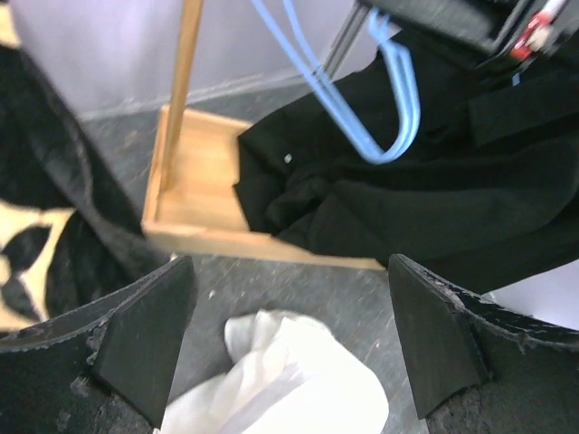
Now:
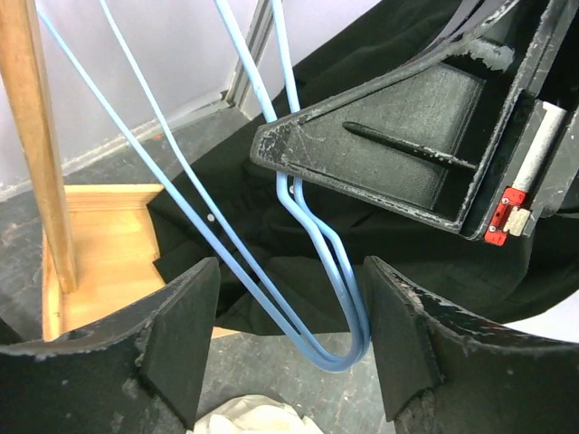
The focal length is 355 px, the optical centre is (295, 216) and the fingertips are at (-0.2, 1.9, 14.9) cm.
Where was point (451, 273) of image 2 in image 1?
[499, 195]
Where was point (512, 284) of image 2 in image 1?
[557, 205]
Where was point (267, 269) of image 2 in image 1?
[331, 192]
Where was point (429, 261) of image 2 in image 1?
[479, 188]
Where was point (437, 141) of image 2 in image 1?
out of view
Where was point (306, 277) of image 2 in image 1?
[365, 198]
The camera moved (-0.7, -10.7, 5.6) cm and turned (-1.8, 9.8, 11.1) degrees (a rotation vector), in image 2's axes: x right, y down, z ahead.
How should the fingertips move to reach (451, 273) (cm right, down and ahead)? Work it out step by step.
Match in image 1: (499, 195)
Lens distortion: small
Corrected for the turn = (499, 195) rotated by (1.8, -9.8, -11.1) degrees = (418, 155)
Parallax in y = 155 - 273 = -118 px
Pixels from centre = 155 - 216 = -61 px
Depth = (focal length * move down - pixels from centre * move ahead) / parallax = (355 * (-10.7) - (-61) * 5.6) / (-118) = (-3798.5 - (-341.6)) / (-118) = -3456.9 / (-118) = 29.3 cm
Right of the camera ≈ 13.1 cm
Down from the camera ≈ 4.8 cm
Offset = (right, down, depth) - fingertips = (13.1, 4.8, 29.3) - (-0.2, 1.9, 14.9) = (13.3, 2.9, 14.4) cm
Is that point where the fingertips would close? no
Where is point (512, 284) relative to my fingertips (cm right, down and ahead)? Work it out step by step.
Match in image 1: (557, 205)
Lens distortion: small
Corrected for the turn = (557, 205) rotated by (1.8, -9.8, -11.1) degrees = (467, 156)
Parallax in y = 156 - 284 = -128 px
Pixels from centre = 156 - 216 = -60 px
Depth = (focal length * move down - pixels from centre * move ahead) / parallax = (355 * (-10.7) - (-60) * 5.6) / (-128) = (-3798.5 - (-336)) / (-128) = -3462.5 / (-128) = 27.1 cm
Right of the camera ≈ 16.9 cm
Down from the camera ≈ 5.2 cm
Offset = (right, down, depth) - fingertips = (16.9, 5.2, 27.1) - (-0.2, 1.9, 14.9) = (17.1, 3.3, 12.2) cm
Is that point where the fingertips would close? no
